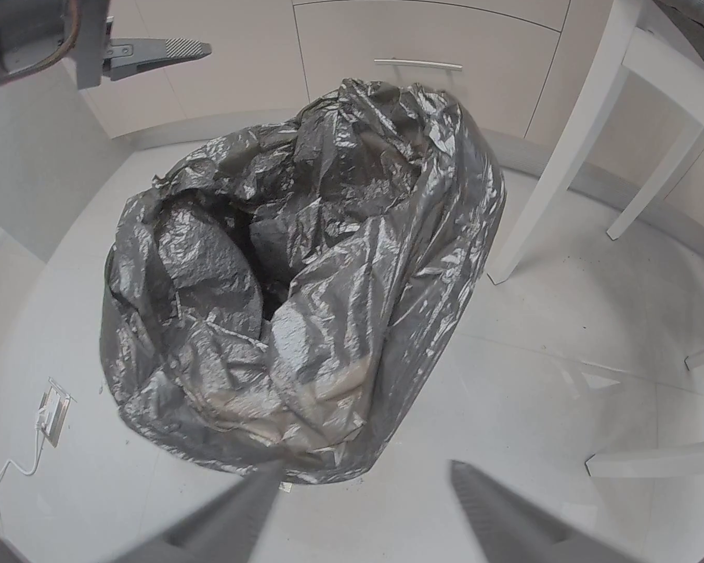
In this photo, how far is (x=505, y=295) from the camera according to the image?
1.330 feet

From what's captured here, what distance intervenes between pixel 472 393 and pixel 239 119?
0.82 metres

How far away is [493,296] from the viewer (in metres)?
0.41

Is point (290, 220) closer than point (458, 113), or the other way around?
point (458, 113)

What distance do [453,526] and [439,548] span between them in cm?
3.4

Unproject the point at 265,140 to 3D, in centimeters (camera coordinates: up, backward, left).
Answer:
(12.5, -22.3, 7.5)

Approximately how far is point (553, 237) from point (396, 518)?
56.6 centimetres

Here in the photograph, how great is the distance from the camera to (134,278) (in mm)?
134

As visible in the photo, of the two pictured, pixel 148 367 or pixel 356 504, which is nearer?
pixel 148 367

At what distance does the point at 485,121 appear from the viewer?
47.1 cm

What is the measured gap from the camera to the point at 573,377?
32.2cm

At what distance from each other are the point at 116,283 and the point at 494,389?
1.377ft

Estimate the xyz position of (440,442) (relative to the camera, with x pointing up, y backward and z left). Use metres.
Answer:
(-0.204, -0.295, -0.114)

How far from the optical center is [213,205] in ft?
0.67

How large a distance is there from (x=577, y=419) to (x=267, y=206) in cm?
48.5

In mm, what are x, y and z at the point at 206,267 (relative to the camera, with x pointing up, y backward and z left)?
(13, -190, 109)

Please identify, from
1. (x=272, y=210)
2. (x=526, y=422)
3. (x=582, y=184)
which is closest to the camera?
(x=272, y=210)

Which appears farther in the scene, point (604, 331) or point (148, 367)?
point (604, 331)

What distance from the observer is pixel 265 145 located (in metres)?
0.22

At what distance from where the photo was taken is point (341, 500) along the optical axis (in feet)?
0.86

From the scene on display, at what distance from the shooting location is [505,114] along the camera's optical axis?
442 mm

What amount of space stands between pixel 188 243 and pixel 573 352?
520mm

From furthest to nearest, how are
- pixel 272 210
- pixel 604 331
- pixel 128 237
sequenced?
pixel 604 331, pixel 272 210, pixel 128 237
